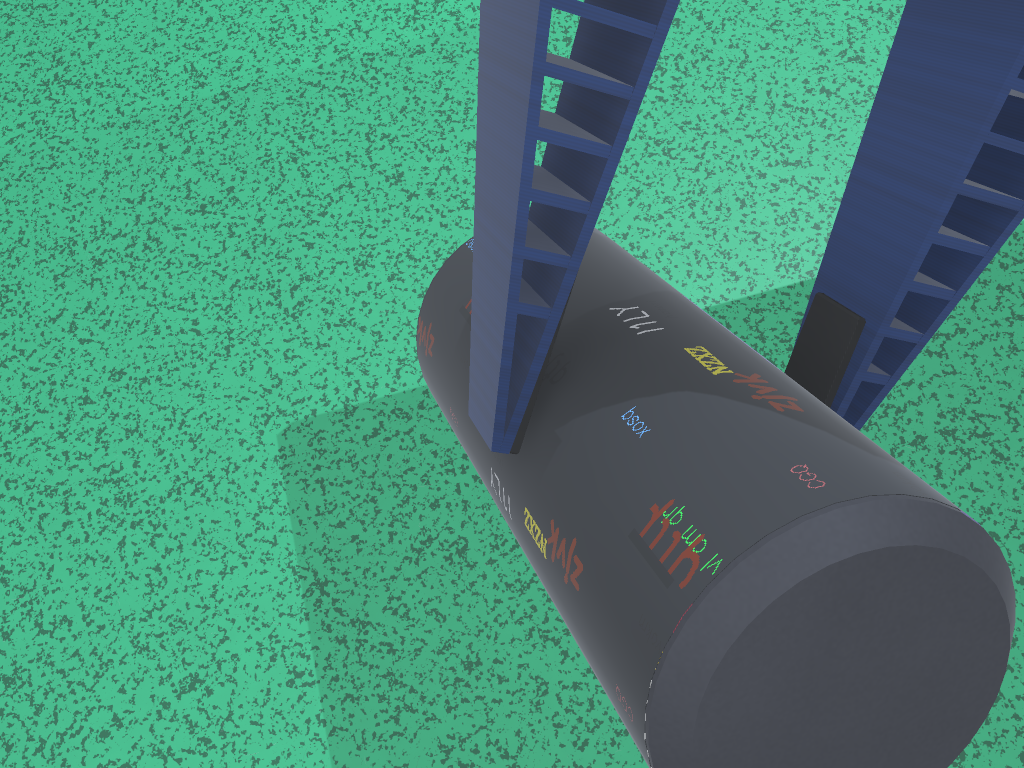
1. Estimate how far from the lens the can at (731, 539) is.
13.6 cm
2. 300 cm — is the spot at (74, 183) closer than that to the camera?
yes
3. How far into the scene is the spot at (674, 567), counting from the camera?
14.0 cm
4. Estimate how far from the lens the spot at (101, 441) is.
140.4 cm
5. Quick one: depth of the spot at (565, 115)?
17.9 cm
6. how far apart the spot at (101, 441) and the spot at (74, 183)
41.3 cm
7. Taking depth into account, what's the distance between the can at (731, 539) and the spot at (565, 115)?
7.7 cm
